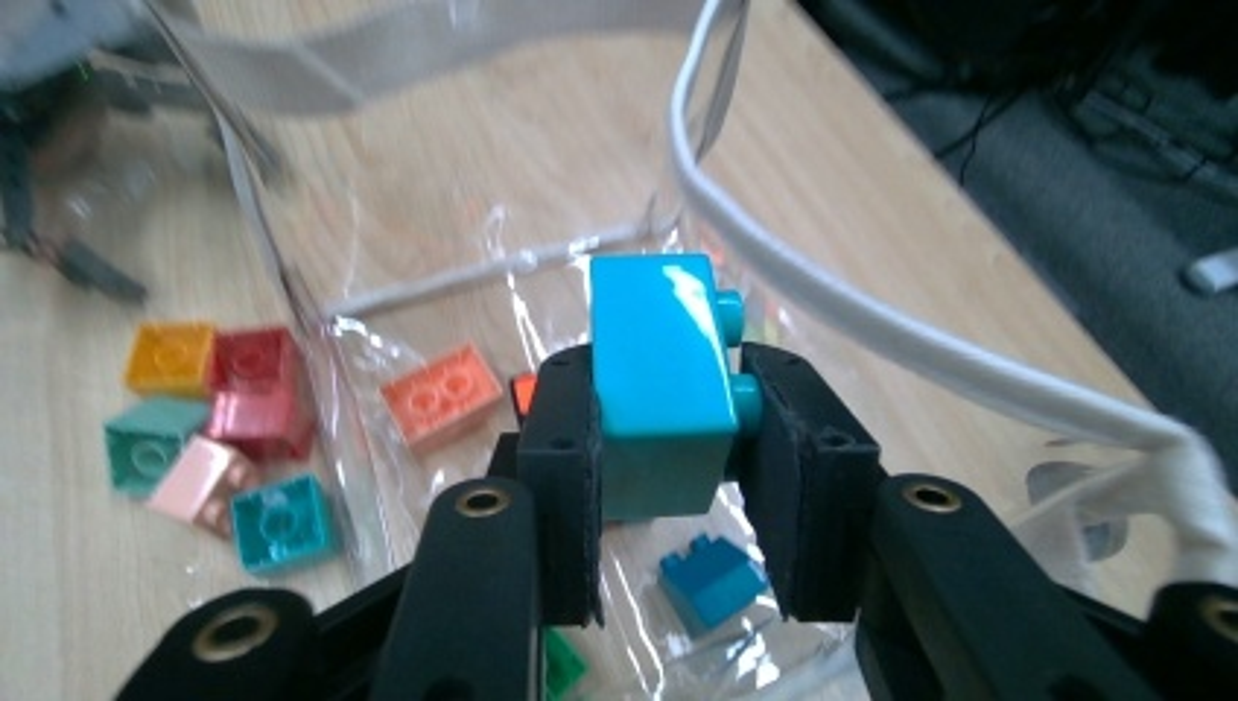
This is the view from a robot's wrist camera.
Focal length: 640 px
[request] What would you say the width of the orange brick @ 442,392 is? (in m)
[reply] Around 0.047 m.
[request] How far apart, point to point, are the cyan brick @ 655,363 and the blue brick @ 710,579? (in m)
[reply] Around 0.184 m.
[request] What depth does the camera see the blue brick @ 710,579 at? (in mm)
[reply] Around 250 mm.
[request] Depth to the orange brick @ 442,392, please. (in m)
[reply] Around 0.286 m.
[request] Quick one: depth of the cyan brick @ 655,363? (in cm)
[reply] Around 9.1 cm.
